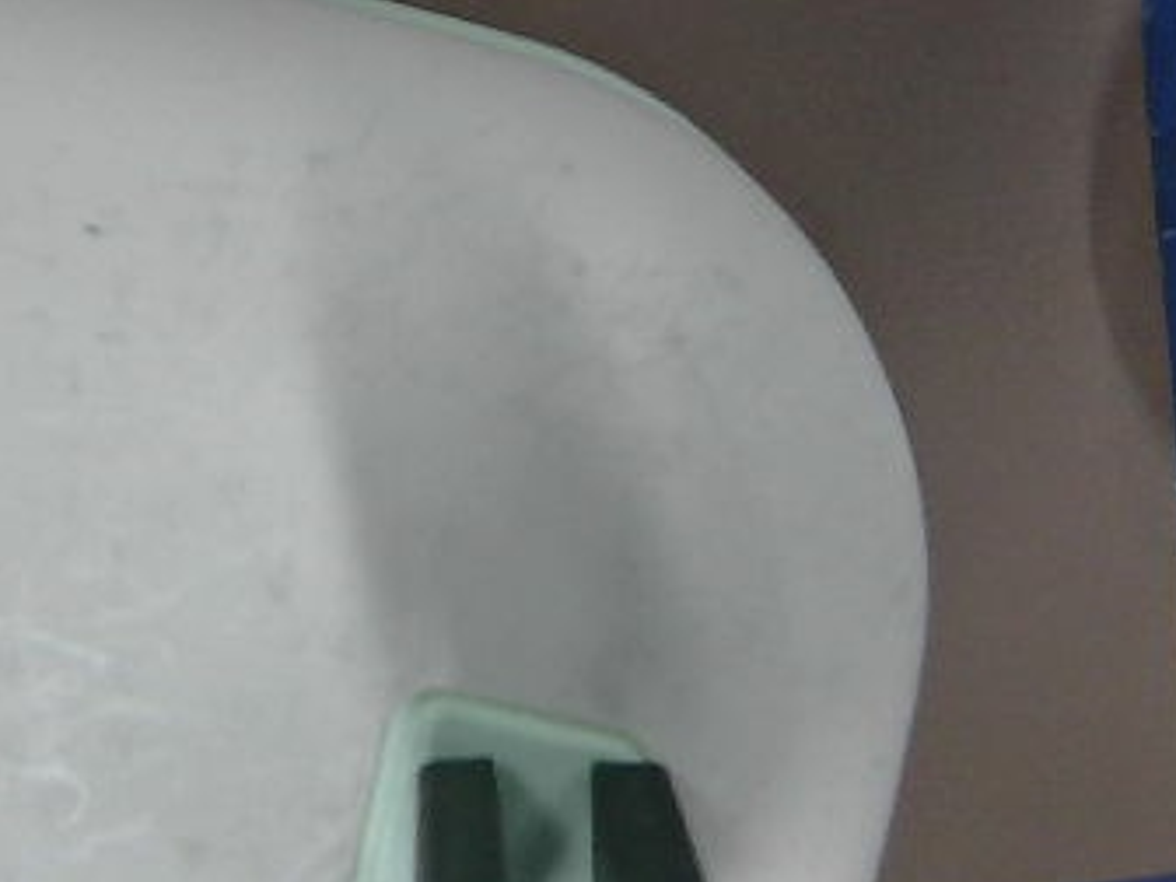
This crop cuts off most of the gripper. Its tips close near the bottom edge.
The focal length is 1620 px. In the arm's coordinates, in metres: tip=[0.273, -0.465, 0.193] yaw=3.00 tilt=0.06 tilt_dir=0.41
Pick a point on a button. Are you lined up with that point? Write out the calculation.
Button: pixel (421, 750)
Where the gripper would land: (542, 856)
Offset right in the picture ≈ -0.012 m
Offset up in the picture ≈ 0.009 m
Picture right, in the arm's axes = (cos(yaw), sin(yaw)) = (cos(3.00), sin(3.00)) = (-0.990, 0.141)
Picture up, in the arm's axes = (-sin(yaw), cos(yaw)) = (-0.141, -0.990)
Move = offset right × picture right + offset up × picture up = -0.012 × (-0.990, 0.141) + 0.009 × (-0.141, -0.990) = (0.011, -0.011) m
New position = tip + move = (0.273, -0.465) + (0.011, -0.011) = (0.284, -0.476) m
Length of the move = √(0.011² + (-0.011)²) = 0.016 m
Lined up (within 0.02 m)? 0.016 < 0.02, so yes
